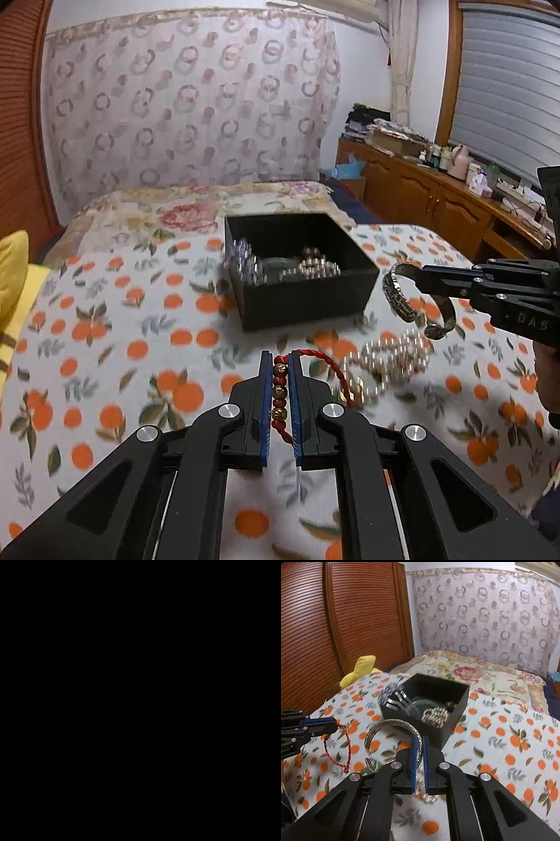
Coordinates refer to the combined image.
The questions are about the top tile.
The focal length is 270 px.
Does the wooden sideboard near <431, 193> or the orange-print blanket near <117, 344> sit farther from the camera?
wooden sideboard
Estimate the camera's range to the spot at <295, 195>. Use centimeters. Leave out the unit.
133.4
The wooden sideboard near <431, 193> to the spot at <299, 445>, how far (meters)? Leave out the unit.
1.695
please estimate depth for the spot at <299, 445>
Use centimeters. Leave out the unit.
6.7
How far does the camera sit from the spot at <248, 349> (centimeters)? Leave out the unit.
22.2
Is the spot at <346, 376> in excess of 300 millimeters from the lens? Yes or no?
no
